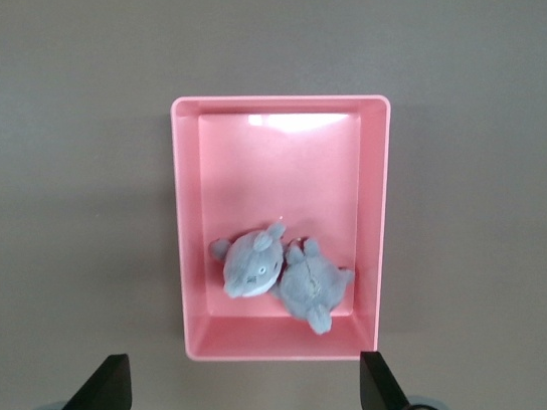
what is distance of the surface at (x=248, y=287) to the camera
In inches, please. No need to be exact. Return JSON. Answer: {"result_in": 19}
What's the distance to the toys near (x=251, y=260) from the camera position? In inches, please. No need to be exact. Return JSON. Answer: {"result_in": 19}
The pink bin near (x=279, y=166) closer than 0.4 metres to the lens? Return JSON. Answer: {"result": false}
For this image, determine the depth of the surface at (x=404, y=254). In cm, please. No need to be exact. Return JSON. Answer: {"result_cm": 56}
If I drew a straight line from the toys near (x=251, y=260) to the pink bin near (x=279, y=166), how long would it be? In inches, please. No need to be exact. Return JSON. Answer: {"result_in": 6}
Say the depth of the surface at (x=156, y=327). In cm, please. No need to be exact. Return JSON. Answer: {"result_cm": 58}
